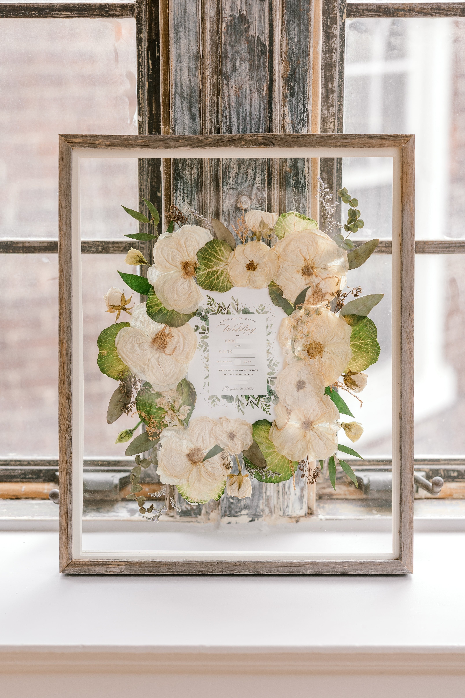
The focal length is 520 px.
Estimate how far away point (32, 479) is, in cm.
78.9
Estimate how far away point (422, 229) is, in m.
0.76
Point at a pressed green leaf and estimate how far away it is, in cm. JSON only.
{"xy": [270, 455], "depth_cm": 63.5}
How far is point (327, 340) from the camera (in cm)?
62.3
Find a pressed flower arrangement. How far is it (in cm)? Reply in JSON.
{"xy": [301, 340], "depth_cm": 62.8}
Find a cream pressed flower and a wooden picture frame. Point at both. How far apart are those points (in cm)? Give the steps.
Cream pressed flower: at (156, 350), depth ≈ 63.3 cm
Wooden picture frame: at (400, 347), depth ≈ 64.3 cm
Difference in the image plane ≈ 30.2 cm
Depth difference = 64.3 - 63.3 = 1.0 cm
Distance = sqrt(difference in the image plane^2 + depth difference^2) = sqrt(30.2^2 + 1.0^2) = 30.2 cm
